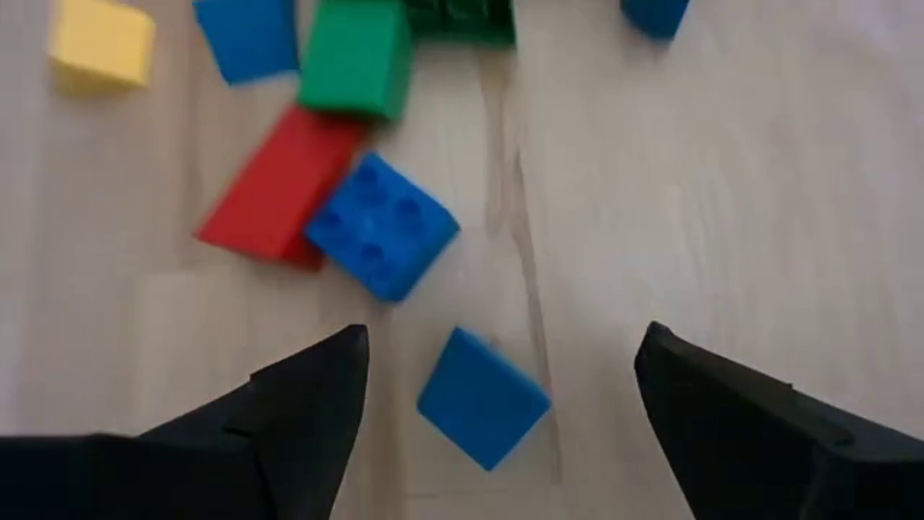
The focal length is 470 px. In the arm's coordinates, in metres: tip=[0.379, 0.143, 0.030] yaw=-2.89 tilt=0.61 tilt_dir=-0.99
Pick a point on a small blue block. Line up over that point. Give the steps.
Small blue block: at (484, 397)
Where the gripper would land: (523, 346)
Gap right in the picture: about -0.011 m
Gap up in the picture: about -0.015 m
Picture right, in the arm's axes = (cos(yaw), sin(yaw)) = (cos(-2.89), sin(-2.89)) = (-0.969, -0.249)
Picture up, in the arm's axes = (-sin(yaw), cos(yaw)) = (0.249, -0.969)
Move = gap right * picture right + gap up * picture up = -0.011 * (-0.969, -0.249) + (-0.015) * (0.249, -0.969) = (0.007, 0.017) m
New position = tip + move = (0.379, 0.143) + (0.007, 0.017) = (0.386, 0.160) m
Length of the move = sqrt(0.007^2 + 0.017^2) = 0.018 m
Lined up before the move (within 0.02 m)? 0.018 < 0.02, so yes
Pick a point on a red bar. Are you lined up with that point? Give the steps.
Red bar: at (279, 188)
Where the gripper would land: (523, 346)
Gap right in the picture: about -0.076 m
Gap up in the picture: about 0.049 m
Picture right, in the arm's axes = (cos(yaw), sin(yaw)) = (cos(-2.89), sin(-2.89)) = (-0.969, -0.249)
Picture up, in the arm's axes = (-sin(yaw), cos(yaw)) = (0.249, -0.969)
Move = gap right * picture right + gap up * picture up = -0.076 * (-0.969, -0.249) + 0.049 * (0.249, -0.969) = (0.086, -0.029) m
New position = tip + move = (0.379, 0.143) + (0.086, -0.029) = (0.465, 0.114) m
Length of the move = sqrt(0.086^2 + (-0.029)^2) = 0.091 m
Lined up (within 0.02 m)? 0.091 >= 0.02, so no
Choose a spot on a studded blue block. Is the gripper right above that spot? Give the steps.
Studded blue block: at (378, 226)
Where the gripper would land: (523, 346)
Gap right in the picture: about -0.040 m
Gap up in the picture: about 0.034 m
Picture right, in the arm's axes = (cos(yaw), sin(yaw)) = (cos(-2.89), sin(-2.89)) = (-0.969, -0.249)
Picture up, in the arm's axes = (-sin(yaw), cos(yaw)) = (0.249, -0.969)
Move = gap right * picture right + gap up * picture up = -0.040 * (-0.969, -0.249) + 0.034 * (0.249, -0.969) = (0.047, -0.023) m
New position = tip + move = (0.379, 0.143) + (0.047, -0.023) = (0.426, 0.120) m
Length of the move = sqrt(0.047^2 + (-0.023)^2) = 0.052 m
Lined up (within 0.02 m)? 0.052 >= 0.02, so no
